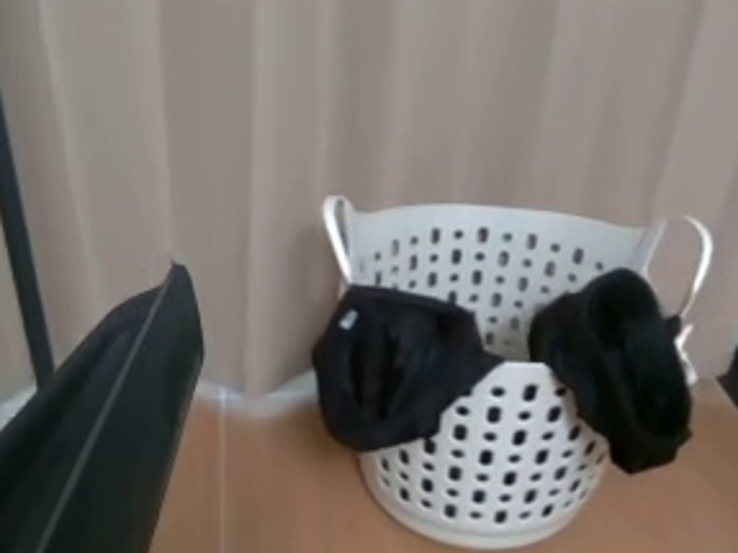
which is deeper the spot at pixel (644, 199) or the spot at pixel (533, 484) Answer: the spot at pixel (644, 199)
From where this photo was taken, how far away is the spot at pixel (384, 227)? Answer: approx. 112.6 centimetres
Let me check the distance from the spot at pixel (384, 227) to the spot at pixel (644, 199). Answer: approx. 37.3 centimetres
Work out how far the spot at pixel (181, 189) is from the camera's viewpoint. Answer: approx. 112.5 centimetres
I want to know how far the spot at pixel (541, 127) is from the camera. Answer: approx. 110.9 centimetres
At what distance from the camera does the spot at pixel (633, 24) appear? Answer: approx. 103.9 centimetres
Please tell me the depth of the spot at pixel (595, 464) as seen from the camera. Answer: approx. 99.3 centimetres
